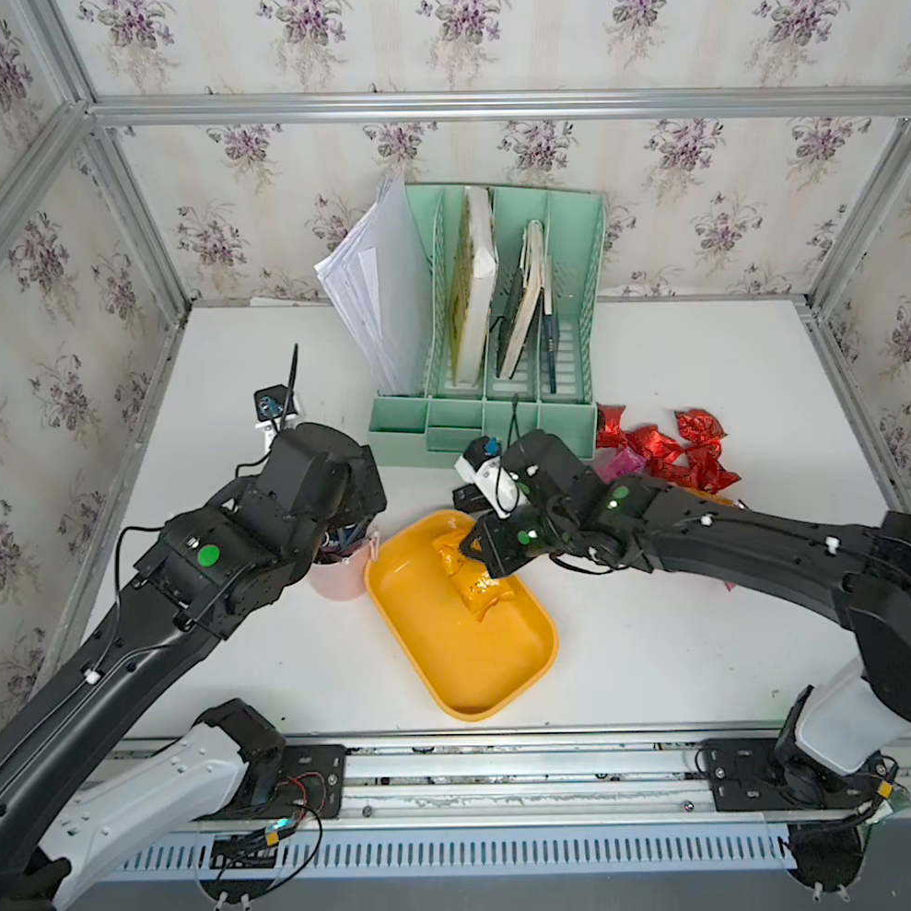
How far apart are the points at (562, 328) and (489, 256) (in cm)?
32.3
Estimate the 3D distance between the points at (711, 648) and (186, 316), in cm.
101.7
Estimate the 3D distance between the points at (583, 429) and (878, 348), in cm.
54.6
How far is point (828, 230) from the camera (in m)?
1.18
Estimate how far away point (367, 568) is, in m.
0.84
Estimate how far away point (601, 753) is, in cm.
77.5
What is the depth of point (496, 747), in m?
0.78
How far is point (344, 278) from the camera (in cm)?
87.6
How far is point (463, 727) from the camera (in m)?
0.79
